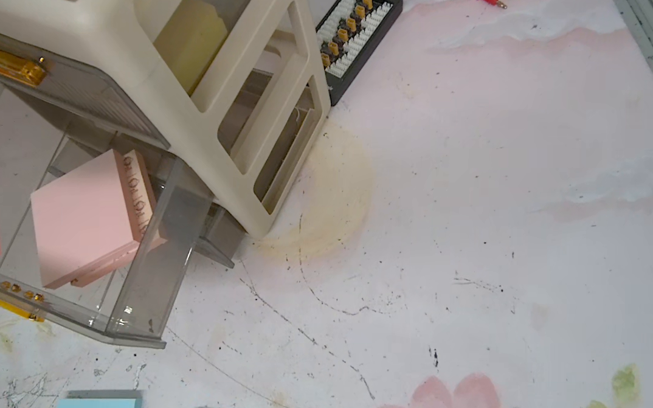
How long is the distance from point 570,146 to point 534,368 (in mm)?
187

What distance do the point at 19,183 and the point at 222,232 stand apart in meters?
0.174

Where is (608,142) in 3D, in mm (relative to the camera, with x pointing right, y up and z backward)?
(250, 50, -377)

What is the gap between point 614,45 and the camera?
0.415 meters

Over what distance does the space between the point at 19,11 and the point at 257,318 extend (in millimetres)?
266

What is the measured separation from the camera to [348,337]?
34.4 cm

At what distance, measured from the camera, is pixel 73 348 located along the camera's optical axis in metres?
0.376

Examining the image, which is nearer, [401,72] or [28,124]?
[28,124]

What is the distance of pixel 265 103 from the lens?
1.077 ft

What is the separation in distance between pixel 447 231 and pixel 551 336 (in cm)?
10.8

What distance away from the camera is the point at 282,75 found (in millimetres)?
336

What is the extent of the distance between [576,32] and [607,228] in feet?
0.650

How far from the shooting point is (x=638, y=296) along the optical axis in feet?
1.064

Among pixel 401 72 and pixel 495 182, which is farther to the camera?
pixel 401 72

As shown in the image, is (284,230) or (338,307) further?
(284,230)

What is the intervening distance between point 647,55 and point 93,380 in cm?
60.3

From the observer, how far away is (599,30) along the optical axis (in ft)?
1.394

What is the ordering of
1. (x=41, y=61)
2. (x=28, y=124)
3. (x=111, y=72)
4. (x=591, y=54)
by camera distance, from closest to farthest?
(x=111, y=72) → (x=41, y=61) → (x=28, y=124) → (x=591, y=54)

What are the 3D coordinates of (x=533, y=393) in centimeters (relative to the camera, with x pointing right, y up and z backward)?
(15.3, -13.2, -30.9)

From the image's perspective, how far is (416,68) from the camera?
442mm

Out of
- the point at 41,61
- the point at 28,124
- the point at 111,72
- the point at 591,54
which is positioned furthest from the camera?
the point at 591,54

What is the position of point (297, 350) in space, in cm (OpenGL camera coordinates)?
(-2.6, -11.7, -34.6)

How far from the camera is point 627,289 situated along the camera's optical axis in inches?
12.89
